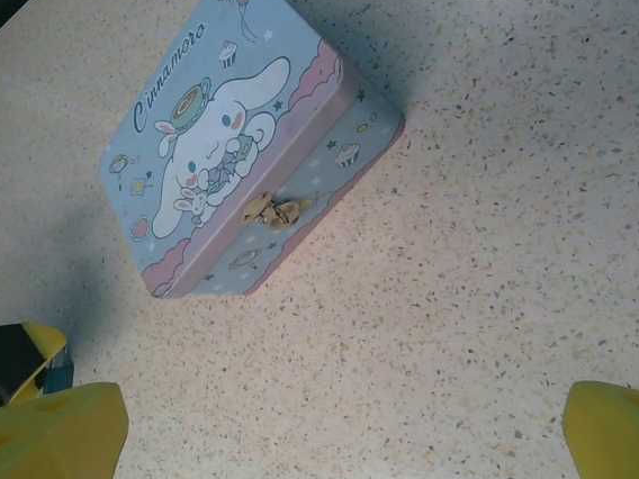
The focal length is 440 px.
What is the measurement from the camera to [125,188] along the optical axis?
292 millimetres

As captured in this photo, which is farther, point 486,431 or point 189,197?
point 189,197

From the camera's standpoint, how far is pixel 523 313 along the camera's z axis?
0.697ft

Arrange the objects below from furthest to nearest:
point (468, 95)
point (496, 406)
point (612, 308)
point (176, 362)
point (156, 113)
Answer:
point (176, 362) → point (156, 113) → point (468, 95) → point (496, 406) → point (612, 308)

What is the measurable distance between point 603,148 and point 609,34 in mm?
57

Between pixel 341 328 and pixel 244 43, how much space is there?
174 millimetres

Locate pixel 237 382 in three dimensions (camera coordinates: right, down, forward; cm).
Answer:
(-5.8, 10.3, 31.6)

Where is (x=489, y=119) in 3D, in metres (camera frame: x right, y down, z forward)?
(0.092, -0.065, 0.233)

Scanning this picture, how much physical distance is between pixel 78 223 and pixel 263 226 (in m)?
0.31

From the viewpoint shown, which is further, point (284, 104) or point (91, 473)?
point (284, 104)

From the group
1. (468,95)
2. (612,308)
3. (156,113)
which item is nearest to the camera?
(612,308)

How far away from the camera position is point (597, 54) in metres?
0.21

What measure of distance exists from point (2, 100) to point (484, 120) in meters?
0.69

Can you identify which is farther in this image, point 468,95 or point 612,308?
point 468,95

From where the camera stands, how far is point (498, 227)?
22.4 cm

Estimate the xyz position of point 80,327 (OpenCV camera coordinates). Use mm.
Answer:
(-240, 89, 449)

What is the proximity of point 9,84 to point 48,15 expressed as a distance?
0.401 feet

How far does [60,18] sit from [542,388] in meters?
0.66

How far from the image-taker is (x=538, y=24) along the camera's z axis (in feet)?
0.74

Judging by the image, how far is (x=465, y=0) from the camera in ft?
0.82

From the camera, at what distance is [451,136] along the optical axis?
0.24m

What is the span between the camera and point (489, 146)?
0.23 metres

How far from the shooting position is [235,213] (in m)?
0.23
